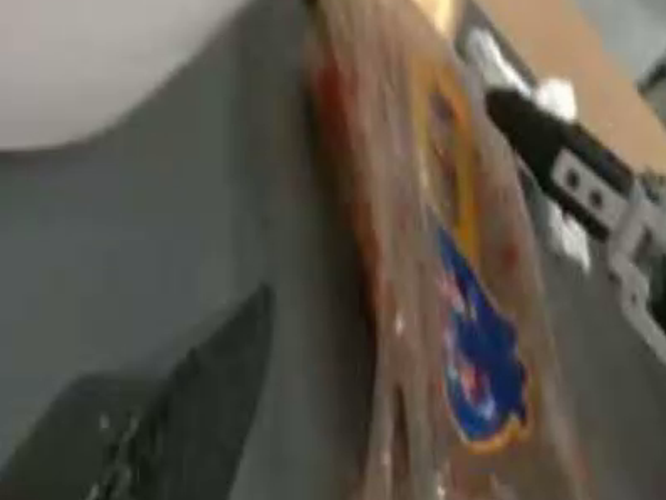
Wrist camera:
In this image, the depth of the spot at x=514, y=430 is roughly 25cm.
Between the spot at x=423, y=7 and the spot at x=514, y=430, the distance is 17cm.
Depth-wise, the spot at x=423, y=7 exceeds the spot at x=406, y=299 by 13cm.
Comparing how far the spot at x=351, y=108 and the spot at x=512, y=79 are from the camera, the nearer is the spot at x=351, y=108.
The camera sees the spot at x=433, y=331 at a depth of 24cm.
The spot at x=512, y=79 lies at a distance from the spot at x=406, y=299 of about 26cm.
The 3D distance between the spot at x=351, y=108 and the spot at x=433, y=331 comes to 7cm.
